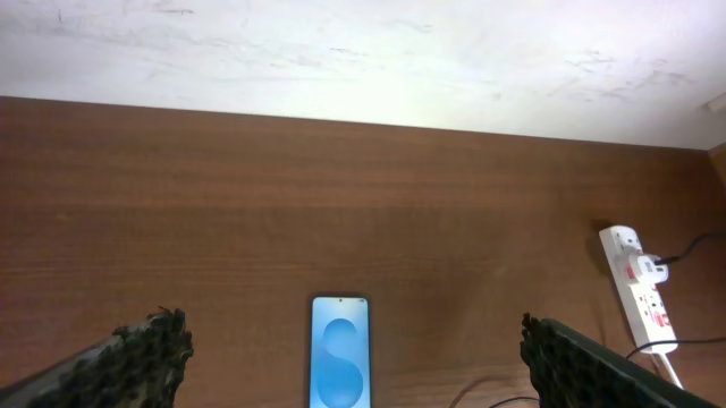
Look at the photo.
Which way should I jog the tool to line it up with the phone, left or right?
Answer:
Left
